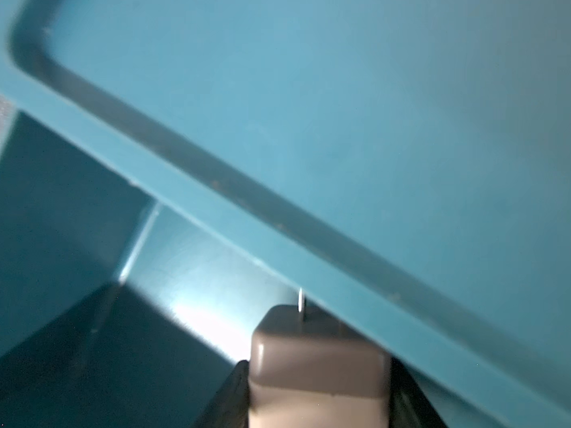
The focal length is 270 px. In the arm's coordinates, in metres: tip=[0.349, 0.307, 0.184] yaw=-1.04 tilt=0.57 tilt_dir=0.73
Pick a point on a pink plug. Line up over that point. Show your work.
Pink plug: pixel (317, 400)
Where the gripper would land: (319, 372)
Offset right in the picture ~ 0.003 m
Offset up in the picture ~ 0.004 m
Picture right, in the arm's axes = (cos(yaw), sin(yaw)) = (cos(-1.04), sin(-1.04)) = (0.506, -0.862)
Picture up, in the arm's axes = (-sin(yaw), cos(yaw)) = (0.862, 0.506)
Move = offset right * picture right + offset up * picture up = 0.003 * (0.506, -0.862) + 0.004 * (0.862, 0.506) = (0.005, -0.001) m
Goal = tip + move = (0.349, 0.307) + (0.005, -0.001) = (0.354, 0.306) m
Length of the move = sqrt(0.005**2 + (-0.001)**2) = 0.005 m
Lined up to begin with (within 0.02 m)? 0.005 < 0.02, so yes
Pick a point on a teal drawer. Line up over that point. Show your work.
Teal drawer: pixel (398, 103)
Where the gripper would land: (319, 372)
Offset right in the picture ~ 0.020 m
Offset up in the picture ~ 0.066 m
Picture right, in the arm's axes = (cos(yaw), sin(yaw)) = (cos(-1.04), sin(-1.04)) = (0.506, -0.862)
Picture up, in the arm's axes = (-sin(yaw), cos(yaw)) = (0.862, 0.506)
Move = offset right * picture right + offset up * picture up = 0.020 * (0.506, -0.862) + 0.066 * (0.862, 0.506) = (0.067, 0.016) m
Goal = tip + move = (0.349, 0.307) + (0.067, 0.016) = (0.416, 0.323) m
Length of the move = sqrt(0.067**2 + 0.016**2) = 0.069 m
Lined up to begin with (within 0.02 m)? 0.069 >= 0.02, so no
